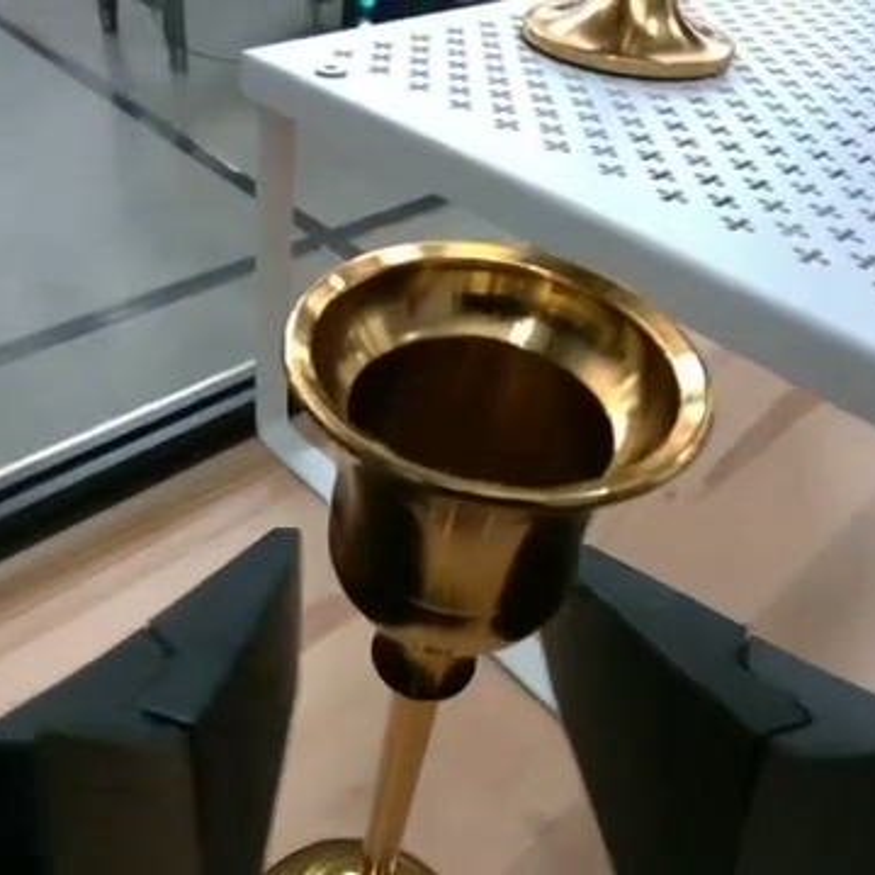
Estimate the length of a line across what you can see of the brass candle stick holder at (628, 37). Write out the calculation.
True size ≈ 6.8 cm
Edges: (526, 40), (725, 40)
Size in pixels = 725 - 526 = 199 px
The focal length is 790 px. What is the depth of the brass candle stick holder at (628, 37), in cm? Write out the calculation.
Distance = focal length * true size / size in pixels = 790 * 6.8 / 199 = 27.0 cm
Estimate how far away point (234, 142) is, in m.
2.852
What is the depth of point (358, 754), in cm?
25.7
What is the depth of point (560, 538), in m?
0.072
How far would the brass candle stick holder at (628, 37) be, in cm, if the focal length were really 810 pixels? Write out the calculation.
Distance = focal length * true size / size in pixels = 810 * 6.8 / 199 = 27.7 cm
